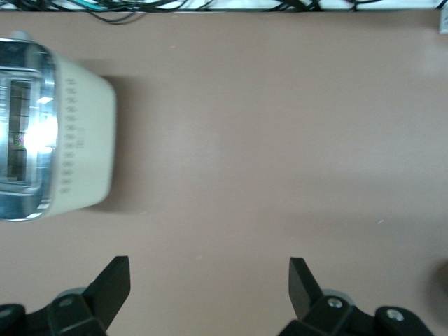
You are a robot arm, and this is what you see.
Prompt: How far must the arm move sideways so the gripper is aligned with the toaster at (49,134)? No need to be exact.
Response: Measured sideways from the fingers, the position of the toaster at (49,134) is 0.23 metres to the left.

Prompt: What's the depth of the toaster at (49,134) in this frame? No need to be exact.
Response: Measured from the camera, the toaster at (49,134) is 0.37 metres away.

